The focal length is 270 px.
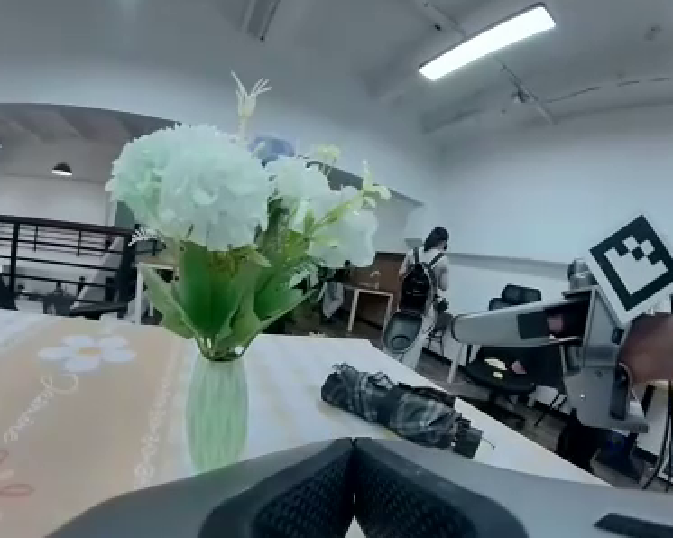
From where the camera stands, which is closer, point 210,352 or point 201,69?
point 210,352

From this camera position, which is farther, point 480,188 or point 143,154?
point 480,188

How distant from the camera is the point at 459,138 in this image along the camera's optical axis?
12.264ft

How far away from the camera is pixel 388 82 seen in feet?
10.289

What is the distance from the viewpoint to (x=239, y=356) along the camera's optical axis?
20.8 centimetres

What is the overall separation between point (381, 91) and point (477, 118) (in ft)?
4.146

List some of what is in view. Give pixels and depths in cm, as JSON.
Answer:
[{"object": "folded dark plaid umbrella", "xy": [397, 405], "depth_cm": 34.9}]

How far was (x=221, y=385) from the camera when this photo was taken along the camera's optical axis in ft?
0.647

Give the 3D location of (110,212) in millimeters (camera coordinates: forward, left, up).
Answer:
(3465, 3340, 937)

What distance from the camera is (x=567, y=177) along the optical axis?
240.0 cm

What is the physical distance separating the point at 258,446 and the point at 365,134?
3784mm

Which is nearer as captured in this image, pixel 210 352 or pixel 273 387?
pixel 210 352

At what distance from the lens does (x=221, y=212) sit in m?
0.097

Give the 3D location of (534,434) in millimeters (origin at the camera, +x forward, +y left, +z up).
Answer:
(1726, -1697, -1363)

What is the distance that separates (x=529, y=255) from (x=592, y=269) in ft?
10.560

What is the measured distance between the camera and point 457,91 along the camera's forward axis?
295.7cm

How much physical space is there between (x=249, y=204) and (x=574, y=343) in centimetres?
23.0

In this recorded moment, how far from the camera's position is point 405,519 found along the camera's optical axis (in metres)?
0.063
